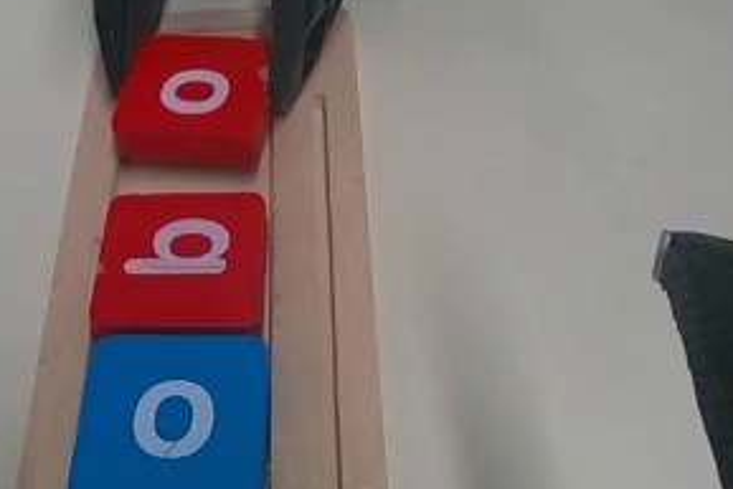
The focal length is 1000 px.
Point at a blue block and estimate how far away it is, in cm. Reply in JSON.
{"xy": [171, 449], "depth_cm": 15.7}
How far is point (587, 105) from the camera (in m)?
0.214
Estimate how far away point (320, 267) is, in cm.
18.6
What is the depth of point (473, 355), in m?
0.177
